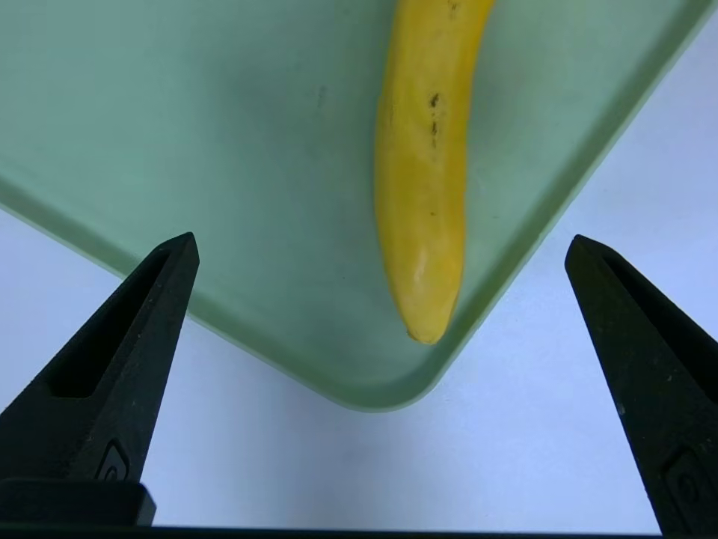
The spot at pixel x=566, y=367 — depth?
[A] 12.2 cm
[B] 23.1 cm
B
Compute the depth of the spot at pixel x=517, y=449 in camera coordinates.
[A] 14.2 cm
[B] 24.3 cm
B
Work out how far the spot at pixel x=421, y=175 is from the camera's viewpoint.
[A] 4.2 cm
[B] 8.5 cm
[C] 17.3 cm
C
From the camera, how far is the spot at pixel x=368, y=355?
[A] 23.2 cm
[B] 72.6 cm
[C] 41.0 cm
A
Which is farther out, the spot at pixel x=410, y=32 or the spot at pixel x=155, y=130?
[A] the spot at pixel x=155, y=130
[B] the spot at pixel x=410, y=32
A
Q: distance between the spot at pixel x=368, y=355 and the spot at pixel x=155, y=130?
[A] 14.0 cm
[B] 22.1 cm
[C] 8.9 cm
A
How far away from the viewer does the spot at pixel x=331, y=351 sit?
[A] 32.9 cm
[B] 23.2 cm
B
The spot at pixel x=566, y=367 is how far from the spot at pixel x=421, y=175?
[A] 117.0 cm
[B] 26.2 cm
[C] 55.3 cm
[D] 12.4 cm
D
